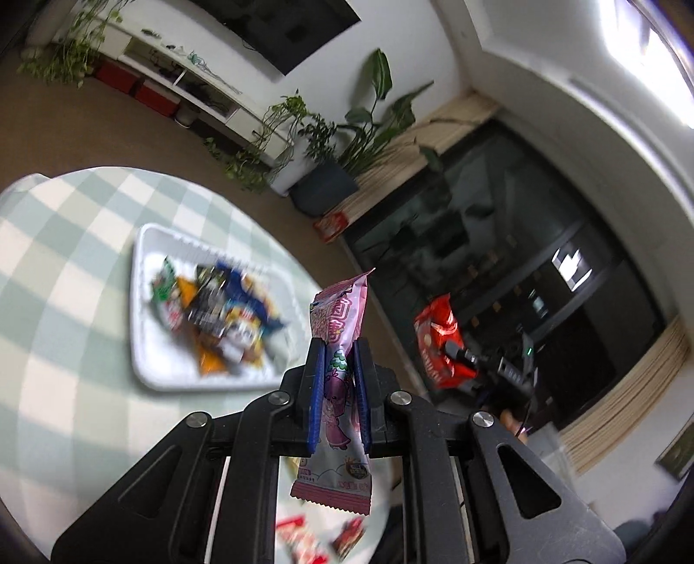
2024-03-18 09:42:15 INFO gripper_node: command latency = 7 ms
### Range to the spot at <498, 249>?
234 cm

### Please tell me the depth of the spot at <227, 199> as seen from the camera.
159 cm

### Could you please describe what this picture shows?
A black gripper holds a pink snack packet beside a checked table with a white tray of colourful packets, in a room with plants and a large dark window.

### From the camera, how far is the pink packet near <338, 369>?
11 cm

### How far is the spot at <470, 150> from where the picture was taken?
268 cm

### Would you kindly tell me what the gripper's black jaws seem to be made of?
They seem to be made of black plastic with metal screws.

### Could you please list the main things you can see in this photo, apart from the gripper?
Snack packets, white tray, table, plants, screen, window

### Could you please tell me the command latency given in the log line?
7 ms

